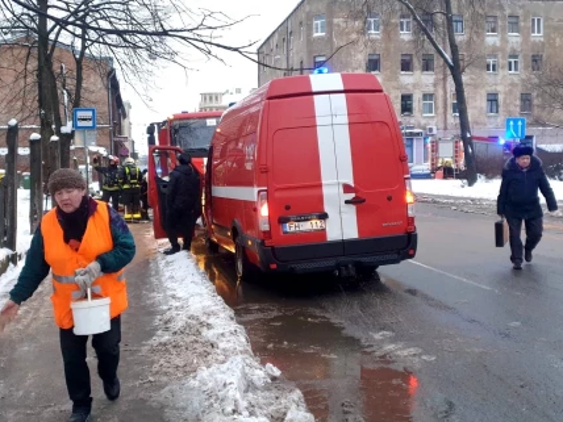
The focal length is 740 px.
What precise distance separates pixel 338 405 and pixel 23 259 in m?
9.10

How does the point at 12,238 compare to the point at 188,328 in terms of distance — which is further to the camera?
the point at 12,238

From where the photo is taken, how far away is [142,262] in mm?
12451

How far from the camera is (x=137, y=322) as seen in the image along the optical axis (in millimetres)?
7576

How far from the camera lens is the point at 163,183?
1359cm

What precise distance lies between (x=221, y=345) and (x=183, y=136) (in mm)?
11550

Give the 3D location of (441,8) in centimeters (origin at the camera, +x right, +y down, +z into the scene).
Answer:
(810, -1028, 3798)

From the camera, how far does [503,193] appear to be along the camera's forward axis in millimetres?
10768

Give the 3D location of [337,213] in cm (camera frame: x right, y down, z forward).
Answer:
(64, 3, 848)

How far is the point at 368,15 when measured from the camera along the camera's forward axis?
32.1 m

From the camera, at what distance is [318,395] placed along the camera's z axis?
5123mm

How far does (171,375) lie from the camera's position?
5.62 metres

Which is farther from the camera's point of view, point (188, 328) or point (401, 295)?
point (401, 295)

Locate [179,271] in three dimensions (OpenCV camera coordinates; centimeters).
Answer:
(-150, 89, 1086)

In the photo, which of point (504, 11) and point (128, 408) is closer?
point (128, 408)

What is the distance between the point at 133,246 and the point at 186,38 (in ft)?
6.28

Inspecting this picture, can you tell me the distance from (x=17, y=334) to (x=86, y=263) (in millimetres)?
3142

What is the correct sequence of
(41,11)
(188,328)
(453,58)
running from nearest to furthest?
(41,11), (188,328), (453,58)

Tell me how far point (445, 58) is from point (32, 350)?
98.7 feet

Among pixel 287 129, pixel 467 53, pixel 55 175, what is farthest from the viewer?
pixel 467 53

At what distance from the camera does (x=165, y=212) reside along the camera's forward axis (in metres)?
12.9

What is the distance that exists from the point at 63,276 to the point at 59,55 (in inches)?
1381

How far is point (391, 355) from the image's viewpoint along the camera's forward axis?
19.9 feet
